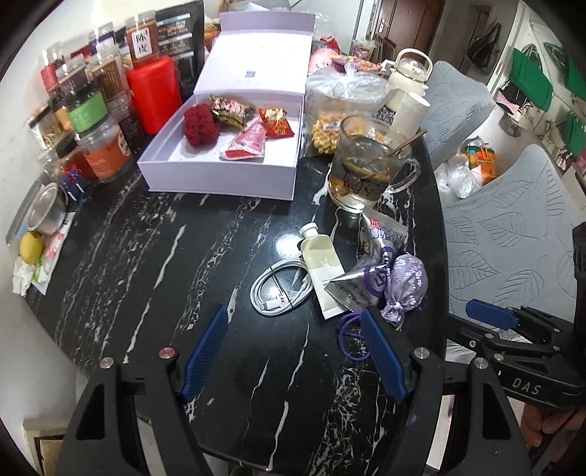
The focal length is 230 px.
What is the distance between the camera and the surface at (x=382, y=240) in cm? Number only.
22.5
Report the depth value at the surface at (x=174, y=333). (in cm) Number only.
20.4
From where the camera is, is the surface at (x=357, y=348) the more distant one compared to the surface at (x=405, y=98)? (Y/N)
N
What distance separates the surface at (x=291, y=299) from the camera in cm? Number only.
23.4
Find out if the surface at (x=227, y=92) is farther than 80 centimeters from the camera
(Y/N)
N
